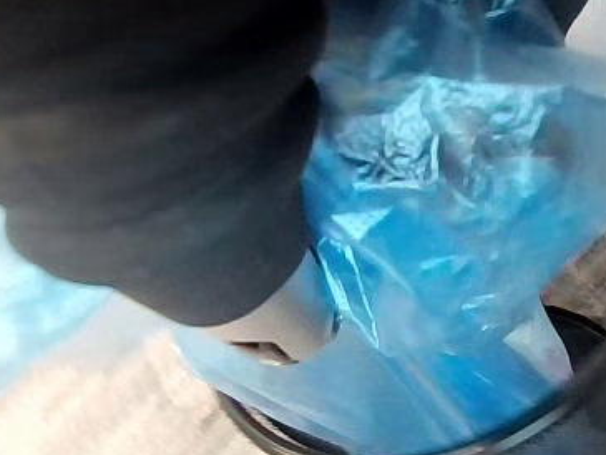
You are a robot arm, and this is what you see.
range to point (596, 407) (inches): 8.3
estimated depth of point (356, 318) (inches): 4.3
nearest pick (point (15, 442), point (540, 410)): point (540, 410)
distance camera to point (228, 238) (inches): 3.2
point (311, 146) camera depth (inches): 3.2
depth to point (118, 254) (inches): 3.1
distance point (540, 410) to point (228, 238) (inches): 6.6
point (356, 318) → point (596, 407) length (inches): 6.6
